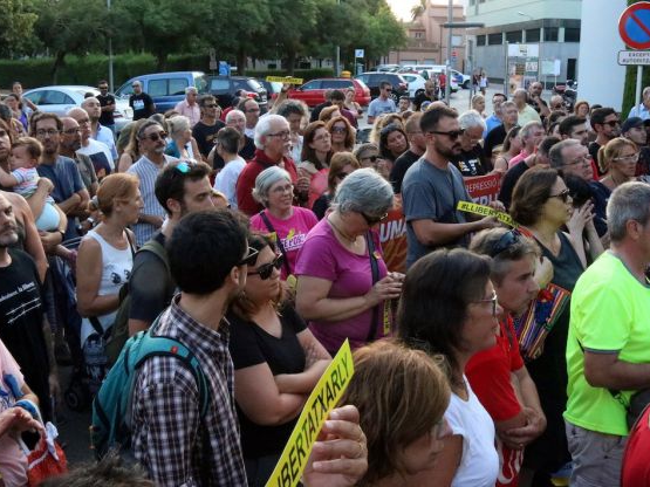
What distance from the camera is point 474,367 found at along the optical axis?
3349mm

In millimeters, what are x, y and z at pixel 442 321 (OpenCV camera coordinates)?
(421, 280, 2989)

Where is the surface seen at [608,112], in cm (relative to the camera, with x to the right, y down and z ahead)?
(314, -145, 916)

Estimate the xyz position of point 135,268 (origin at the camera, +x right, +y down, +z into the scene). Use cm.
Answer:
(-91, 12, 401)

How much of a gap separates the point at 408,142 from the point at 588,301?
478cm

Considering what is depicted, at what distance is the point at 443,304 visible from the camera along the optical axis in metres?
3.02

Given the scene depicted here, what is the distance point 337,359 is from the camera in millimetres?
2131

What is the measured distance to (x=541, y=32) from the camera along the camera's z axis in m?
60.2

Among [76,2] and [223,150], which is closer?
[223,150]

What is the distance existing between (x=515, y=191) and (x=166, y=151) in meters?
5.49

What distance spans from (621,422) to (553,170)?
1659 millimetres

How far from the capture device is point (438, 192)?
17.8 ft

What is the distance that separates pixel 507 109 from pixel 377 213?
7591mm

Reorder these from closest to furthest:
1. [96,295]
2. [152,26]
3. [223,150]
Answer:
[96,295], [223,150], [152,26]

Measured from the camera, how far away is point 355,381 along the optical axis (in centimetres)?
246

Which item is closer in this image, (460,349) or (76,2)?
(460,349)

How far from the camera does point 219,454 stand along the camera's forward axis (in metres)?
2.84

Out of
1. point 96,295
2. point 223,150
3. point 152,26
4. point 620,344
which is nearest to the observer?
point 620,344

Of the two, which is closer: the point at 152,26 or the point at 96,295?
the point at 96,295

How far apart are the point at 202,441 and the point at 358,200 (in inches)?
72.2

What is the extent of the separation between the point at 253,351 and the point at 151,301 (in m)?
0.86

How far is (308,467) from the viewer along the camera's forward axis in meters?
2.05

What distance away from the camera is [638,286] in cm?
368
